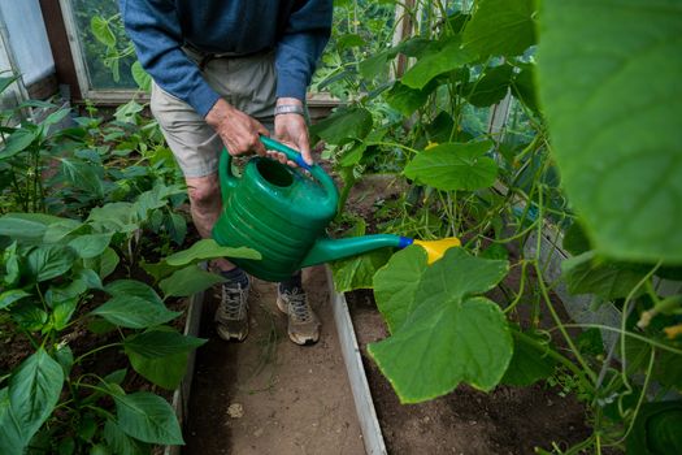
between the grey sneaker located at (233, 312) and the green watering can which is further from camera
=> The grey sneaker.
Edge to edge, how wide is the beige shorts?
=> Roughly 1.3 feet.
Can I get the width of the large green leaf located at (448, 332)?
=> Roughly 0.7 feet.
How wide is the grey sneaker located at (233, 312) where the fingers would close on it?
=> Roughly 0.3 feet.
